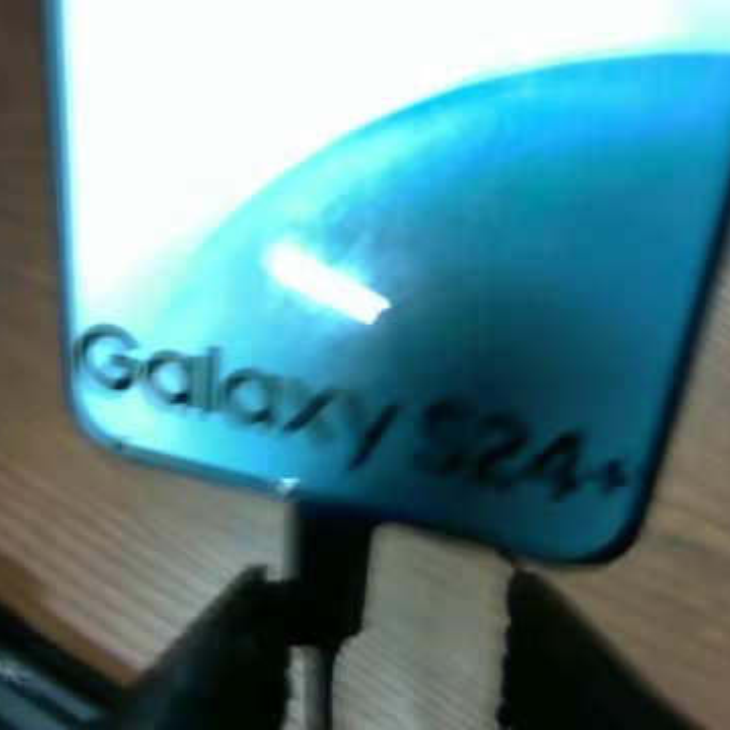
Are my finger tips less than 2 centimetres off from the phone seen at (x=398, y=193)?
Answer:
no
